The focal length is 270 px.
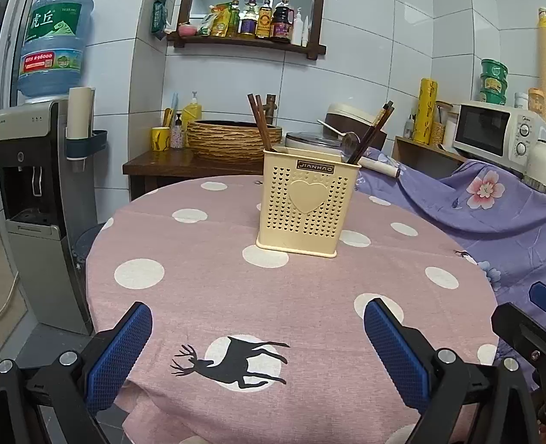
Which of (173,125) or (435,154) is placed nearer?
(173,125)

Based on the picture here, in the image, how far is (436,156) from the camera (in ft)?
3.979

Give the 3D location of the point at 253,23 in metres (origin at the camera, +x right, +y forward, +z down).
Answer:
(-0.079, 0.991, -0.936)

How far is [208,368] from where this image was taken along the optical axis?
0.211 m

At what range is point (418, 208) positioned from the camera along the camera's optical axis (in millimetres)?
854

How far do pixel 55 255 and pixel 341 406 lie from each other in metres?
0.986

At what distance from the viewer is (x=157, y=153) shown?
1.030 m

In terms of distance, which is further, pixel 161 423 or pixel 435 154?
pixel 435 154

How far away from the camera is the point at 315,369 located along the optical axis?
22.6 cm

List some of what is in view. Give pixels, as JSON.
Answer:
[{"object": "spoon", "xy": [349, 142]}]

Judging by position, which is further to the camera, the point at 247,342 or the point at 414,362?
the point at 247,342

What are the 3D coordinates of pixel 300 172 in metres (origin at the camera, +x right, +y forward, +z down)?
(0.040, 0.374, -0.071)

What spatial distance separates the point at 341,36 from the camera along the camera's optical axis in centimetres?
112.2

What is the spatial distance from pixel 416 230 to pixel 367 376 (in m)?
0.476

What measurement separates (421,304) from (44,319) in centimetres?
138.9

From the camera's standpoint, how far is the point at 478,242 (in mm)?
661

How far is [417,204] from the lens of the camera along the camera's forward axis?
0.851 m

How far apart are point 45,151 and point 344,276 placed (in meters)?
0.883
